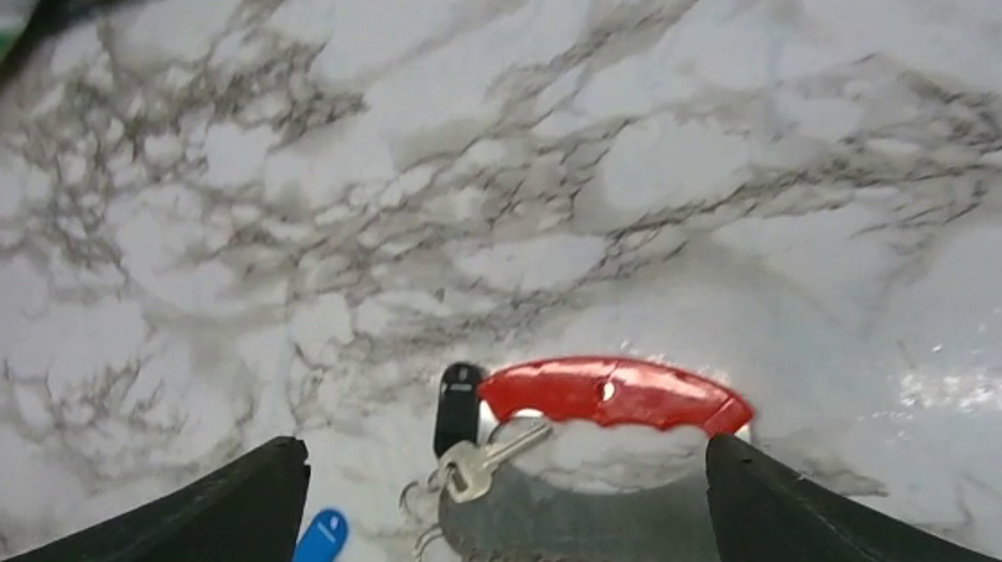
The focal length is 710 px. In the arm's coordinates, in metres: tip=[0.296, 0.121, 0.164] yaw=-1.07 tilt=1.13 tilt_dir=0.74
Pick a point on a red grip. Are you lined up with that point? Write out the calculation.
Red grip: pixel (607, 390)
Spot straight below the gripper: (682, 473)
Gap right in the picture: about -0.029 m
Gap up in the picture: about 0.034 m
Picture right, in the arm's axes = (cos(yaw), sin(yaw)) = (cos(-1.07), sin(-1.07)) = (0.480, -0.877)
Picture up, in the arm's axes = (-sin(yaw), cos(yaw)) = (0.877, 0.480)
Move = gap right * picture right + gap up * picture up = -0.029 * (0.480, -0.877) + 0.034 * (0.877, 0.480) = (0.016, 0.042) m
Target = tip + move = (0.296, 0.121) + (0.016, 0.042) = (0.312, 0.163) m
Distance to move = sqrt(0.016^2 + 0.042^2) = 0.045 m
Lined up (within 0.02 m)? 0.045 >= 0.02, so no
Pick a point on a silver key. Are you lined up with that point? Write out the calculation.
Silver key: pixel (467, 465)
Spot straight below the gripper: (682, 473)
Gap right in the picture: about -0.098 m
Gap up in the picture: about 0.006 m
Picture right, in the arm's axes = (cos(yaw), sin(yaw)) = (cos(-1.07), sin(-1.07)) = (0.480, -0.877)
Picture up, in the arm's axes = (-sin(yaw), cos(yaw)) = (0.877, 0.480)
Move = gap right * picture right + gap up * picture up = -0.098 * (0.480, -0.877) + 0.006 * (0.877, 0.480) = (-0.042, 0.089) m
Target = tip + move = (0.296, 0.121) + (-0.042, 0.089) = (0.254, 0.210) m
Distance to move = sqrt((-0.042)^2 + 0.089^2) = 0.098 m
Lined up (within 0.02 m)? 0.098 >= 0.02, so no
